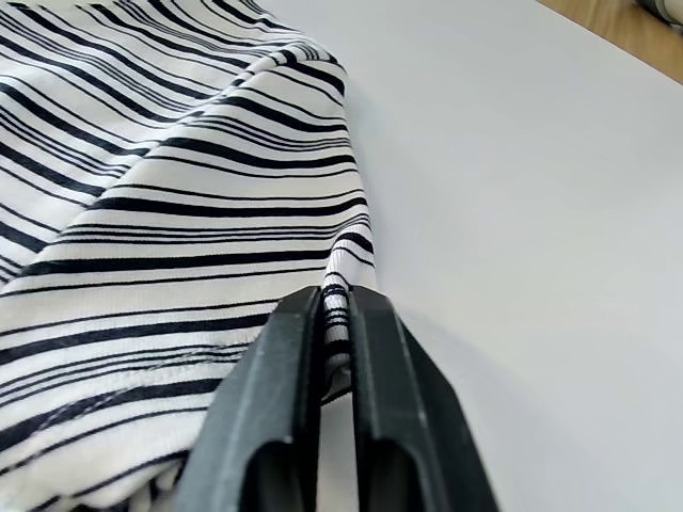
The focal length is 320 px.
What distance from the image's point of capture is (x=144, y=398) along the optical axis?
0.080 meters

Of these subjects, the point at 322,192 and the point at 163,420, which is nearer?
the point at 163,420

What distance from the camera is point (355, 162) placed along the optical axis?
0.135 m

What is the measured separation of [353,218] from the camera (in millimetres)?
123

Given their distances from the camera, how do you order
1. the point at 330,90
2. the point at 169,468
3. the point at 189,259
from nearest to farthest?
the point at 169,468
the point at 189,259
the point at 330,90

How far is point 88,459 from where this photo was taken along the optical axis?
0.242 ft

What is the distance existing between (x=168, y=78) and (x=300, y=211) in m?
0.095

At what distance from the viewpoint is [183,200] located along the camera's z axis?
112 mm

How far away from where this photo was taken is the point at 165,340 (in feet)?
0.300

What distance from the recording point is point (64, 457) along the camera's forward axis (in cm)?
7.4

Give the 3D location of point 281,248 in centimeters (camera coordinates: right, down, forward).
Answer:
(-2.1, -1.0, 11.6)

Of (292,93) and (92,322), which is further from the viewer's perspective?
(292,93)

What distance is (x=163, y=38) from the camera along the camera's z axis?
16.1 centimetres

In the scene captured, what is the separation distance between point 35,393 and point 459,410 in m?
0.098

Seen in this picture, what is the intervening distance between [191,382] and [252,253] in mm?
46

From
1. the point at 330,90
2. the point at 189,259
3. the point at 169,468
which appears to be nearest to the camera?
the point at 169,468

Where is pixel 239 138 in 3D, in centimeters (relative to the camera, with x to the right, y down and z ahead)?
(-3.9, -5.3, 12.6)

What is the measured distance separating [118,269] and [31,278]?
22mm

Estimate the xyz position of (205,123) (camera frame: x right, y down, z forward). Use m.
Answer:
(-0.050, -0.057, 0.122)

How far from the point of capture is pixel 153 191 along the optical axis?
0.108 metres

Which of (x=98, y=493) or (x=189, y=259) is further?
(x=189, y=259)

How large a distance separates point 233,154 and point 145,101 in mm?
54

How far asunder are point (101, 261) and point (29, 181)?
0.169ft
